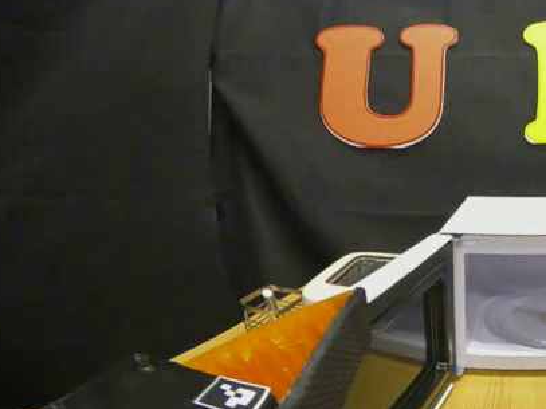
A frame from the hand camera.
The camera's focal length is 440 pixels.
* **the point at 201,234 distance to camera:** 108 cm.
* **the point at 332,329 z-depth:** 13 cm.
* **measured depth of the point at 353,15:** 87 cm.
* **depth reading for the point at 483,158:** 77 cm.
